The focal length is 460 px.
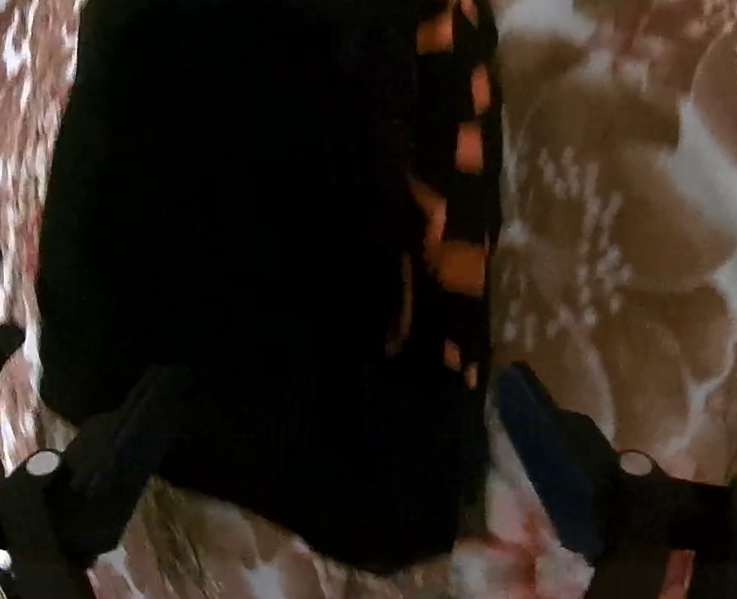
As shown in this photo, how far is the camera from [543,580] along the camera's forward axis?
188 mm

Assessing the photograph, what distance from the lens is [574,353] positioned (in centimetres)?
19.0

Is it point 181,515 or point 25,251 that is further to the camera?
point 25,251

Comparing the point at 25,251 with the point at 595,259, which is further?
the point at 25,251

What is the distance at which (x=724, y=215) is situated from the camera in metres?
0.158

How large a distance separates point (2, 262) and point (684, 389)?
2.745 ft

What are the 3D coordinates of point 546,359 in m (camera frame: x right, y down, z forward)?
(0.080, 0.028, 0.196)

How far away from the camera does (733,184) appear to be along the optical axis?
15.5 centimetres

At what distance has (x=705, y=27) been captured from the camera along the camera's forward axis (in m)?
0.153

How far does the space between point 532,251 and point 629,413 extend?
0.088 metres

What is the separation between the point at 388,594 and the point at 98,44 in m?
0.370

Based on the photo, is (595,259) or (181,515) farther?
(181,515)

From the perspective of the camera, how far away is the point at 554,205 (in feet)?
0.659

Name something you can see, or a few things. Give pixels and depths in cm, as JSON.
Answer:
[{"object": "blanket", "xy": [719, 175], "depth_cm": 15.8}]

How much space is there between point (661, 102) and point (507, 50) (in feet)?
0.283

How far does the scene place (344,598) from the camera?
0.244 m

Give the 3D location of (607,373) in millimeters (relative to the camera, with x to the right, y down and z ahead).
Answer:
(105, 35, 182)

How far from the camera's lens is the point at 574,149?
0.640ft
